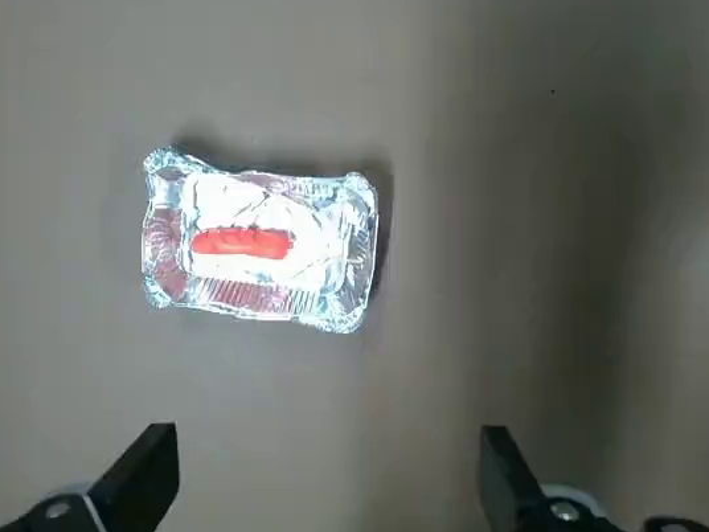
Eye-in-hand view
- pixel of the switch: not in the image
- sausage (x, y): x=240, y=241
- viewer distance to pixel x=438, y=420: 57.6 cm
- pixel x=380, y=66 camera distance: 49.5 cm
